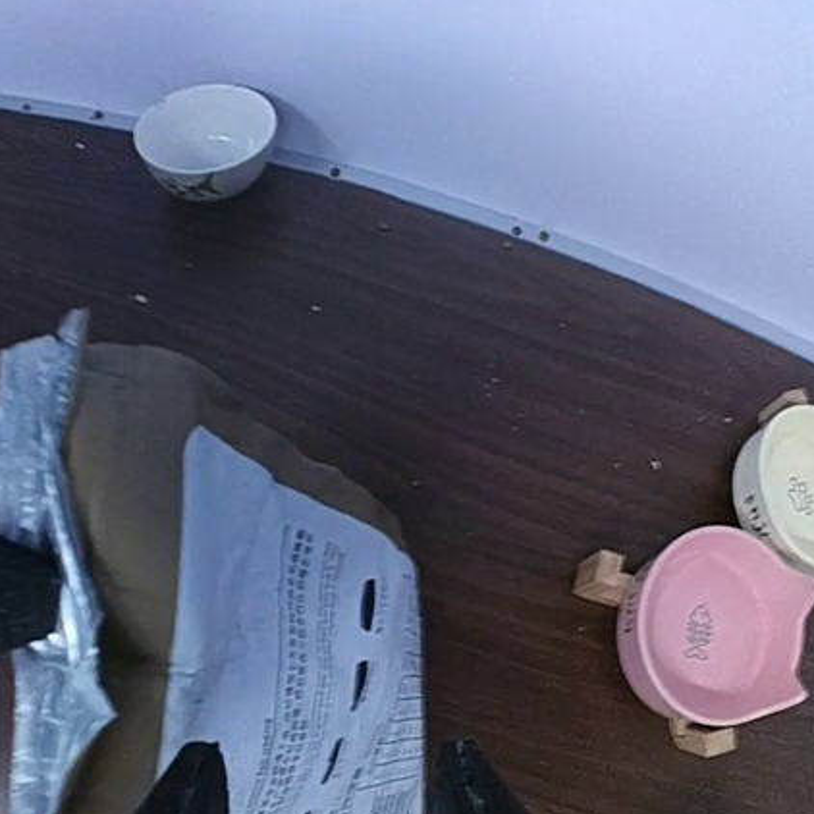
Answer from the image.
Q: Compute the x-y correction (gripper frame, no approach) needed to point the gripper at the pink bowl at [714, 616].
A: Right: 0.260 m / down: 0.179 m
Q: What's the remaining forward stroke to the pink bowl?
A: 0.222 m
